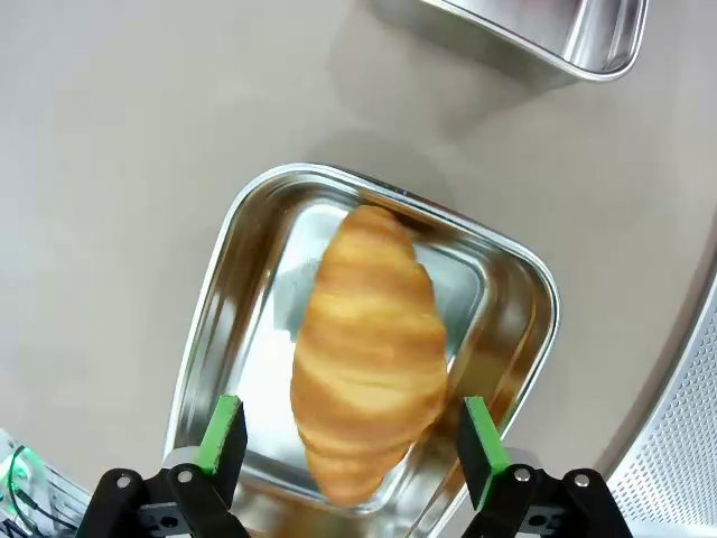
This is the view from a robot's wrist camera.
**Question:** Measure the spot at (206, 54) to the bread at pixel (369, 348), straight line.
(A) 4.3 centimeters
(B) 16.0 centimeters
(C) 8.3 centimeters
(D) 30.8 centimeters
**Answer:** B

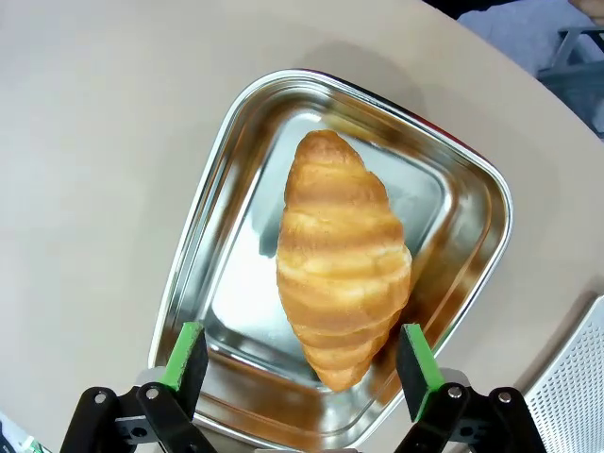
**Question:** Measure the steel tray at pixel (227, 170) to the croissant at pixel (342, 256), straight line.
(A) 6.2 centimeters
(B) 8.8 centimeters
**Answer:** A

